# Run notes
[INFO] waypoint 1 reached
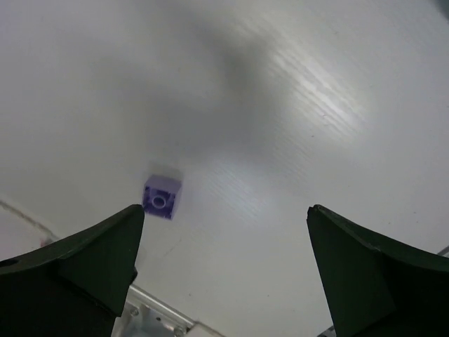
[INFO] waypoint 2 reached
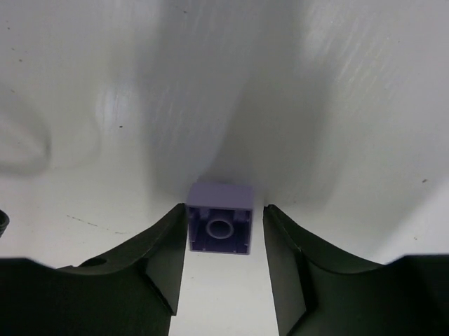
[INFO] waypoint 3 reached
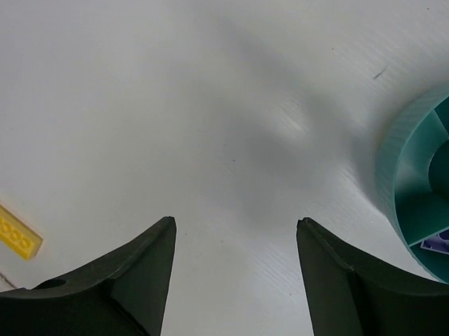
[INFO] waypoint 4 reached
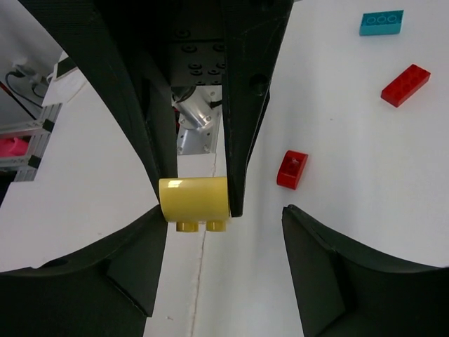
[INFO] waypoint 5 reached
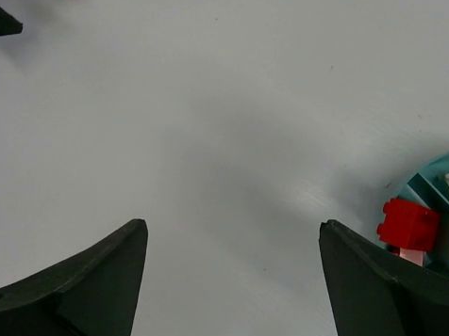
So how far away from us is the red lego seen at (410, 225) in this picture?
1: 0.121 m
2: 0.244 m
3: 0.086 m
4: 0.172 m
2: 0.244 m
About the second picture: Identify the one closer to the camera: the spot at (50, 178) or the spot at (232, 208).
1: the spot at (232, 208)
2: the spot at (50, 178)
1: the spot at (232, 208)
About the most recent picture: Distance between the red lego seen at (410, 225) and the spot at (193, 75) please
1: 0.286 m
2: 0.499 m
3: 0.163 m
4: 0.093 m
1: 0.286 m
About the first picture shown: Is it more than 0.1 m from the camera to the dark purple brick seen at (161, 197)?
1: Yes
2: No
1: Yes
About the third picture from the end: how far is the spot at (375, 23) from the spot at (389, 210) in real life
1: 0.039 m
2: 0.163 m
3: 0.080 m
2: 0.163 m
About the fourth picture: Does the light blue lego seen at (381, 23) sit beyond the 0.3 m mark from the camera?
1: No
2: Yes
2: Yes
